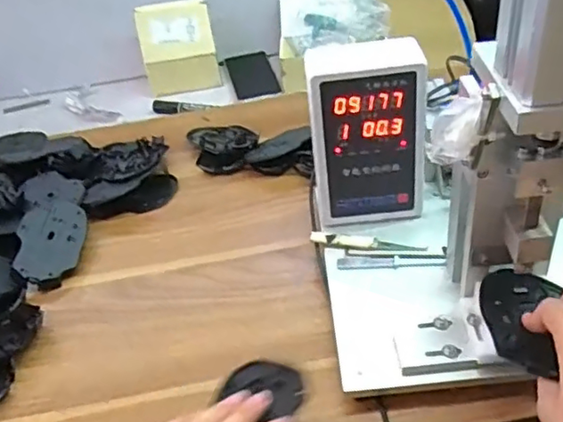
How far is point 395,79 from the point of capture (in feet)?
1.796

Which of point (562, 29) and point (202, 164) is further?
point (202, 164)

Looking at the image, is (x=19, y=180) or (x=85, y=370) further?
(x=19, y=180)

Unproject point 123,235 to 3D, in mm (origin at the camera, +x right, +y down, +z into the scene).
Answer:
(-186, 29, 709)

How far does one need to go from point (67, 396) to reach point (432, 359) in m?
0.328

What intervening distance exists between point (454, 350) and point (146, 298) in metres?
0.318

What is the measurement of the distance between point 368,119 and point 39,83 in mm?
843

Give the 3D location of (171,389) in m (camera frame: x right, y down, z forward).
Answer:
(-0.099, 0.160, 0.541)

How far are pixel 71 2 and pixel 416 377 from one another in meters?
0.976

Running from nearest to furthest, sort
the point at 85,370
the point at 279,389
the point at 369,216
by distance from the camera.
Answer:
the point at 279,389 → the point at 85,370 → the point at 369,216

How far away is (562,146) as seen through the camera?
0.403 metres

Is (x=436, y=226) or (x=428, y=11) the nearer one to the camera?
(x=436, y=226)

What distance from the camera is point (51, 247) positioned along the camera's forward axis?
676 millimetres

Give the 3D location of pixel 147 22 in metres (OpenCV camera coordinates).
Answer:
(-0.220, -0.309, 0.989)

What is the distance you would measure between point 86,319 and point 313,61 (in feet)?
1.121

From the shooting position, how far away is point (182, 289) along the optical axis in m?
0.641

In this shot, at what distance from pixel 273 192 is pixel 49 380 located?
33.4 cm

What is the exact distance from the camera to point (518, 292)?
1.588ft

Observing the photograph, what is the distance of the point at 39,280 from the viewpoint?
2.130 ft

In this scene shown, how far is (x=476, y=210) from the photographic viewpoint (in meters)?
0.465

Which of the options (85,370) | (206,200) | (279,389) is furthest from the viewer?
(206,200)

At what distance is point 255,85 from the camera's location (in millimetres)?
1019

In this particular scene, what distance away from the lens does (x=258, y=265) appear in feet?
2.167
